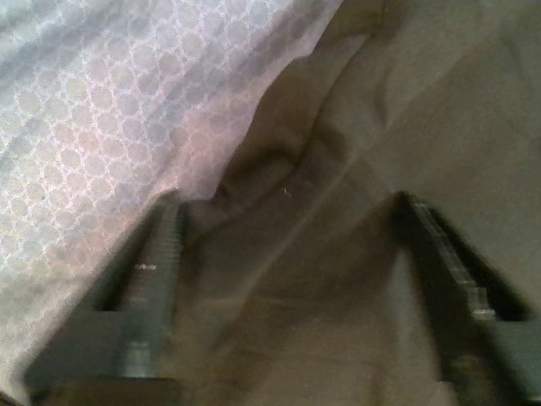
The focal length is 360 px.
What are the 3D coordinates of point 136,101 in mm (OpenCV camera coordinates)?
(-42, -32, 112)

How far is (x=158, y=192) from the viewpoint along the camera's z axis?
120 mm

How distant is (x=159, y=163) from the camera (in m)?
0.118

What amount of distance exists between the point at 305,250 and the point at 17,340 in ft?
0.403

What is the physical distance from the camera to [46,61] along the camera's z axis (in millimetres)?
107

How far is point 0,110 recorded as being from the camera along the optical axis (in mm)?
110

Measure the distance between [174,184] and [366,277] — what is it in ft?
0.247

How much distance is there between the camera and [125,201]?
0.120 m

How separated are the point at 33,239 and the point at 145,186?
4.5cm

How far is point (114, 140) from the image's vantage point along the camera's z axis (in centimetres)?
11.5

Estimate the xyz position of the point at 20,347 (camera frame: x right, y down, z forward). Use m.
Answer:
(-0.102, 0.059, 0.143)

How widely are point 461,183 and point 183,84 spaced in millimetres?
101

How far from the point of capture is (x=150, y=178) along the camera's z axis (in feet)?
0.389

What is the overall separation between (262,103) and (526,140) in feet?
0.303

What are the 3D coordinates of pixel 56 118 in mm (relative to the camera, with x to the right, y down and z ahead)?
(-68, -27, 112)

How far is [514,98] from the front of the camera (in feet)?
0.393

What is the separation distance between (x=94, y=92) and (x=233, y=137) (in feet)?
0.148

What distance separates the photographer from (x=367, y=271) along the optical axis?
5.21 inches
